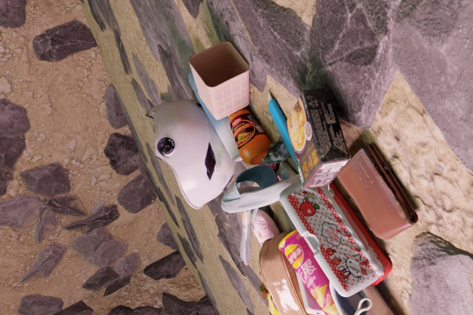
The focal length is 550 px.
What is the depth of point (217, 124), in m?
1.154
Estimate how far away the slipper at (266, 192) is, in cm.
103.9
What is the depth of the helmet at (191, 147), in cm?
127.4
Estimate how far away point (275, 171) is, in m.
1.151
